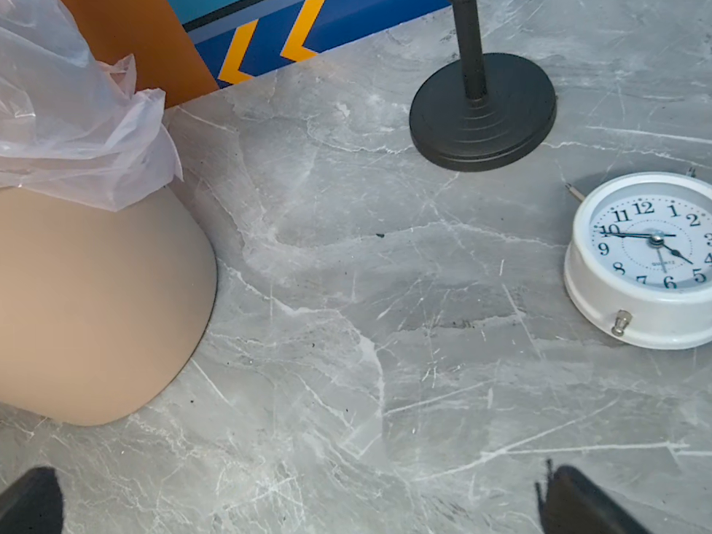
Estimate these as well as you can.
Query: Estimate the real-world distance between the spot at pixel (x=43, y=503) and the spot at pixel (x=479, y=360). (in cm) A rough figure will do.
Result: ~27 cm
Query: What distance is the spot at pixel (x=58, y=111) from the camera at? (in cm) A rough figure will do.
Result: ~22 cm
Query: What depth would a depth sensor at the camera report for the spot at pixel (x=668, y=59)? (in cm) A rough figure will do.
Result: ~39 cm
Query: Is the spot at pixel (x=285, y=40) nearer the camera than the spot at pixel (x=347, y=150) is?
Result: no
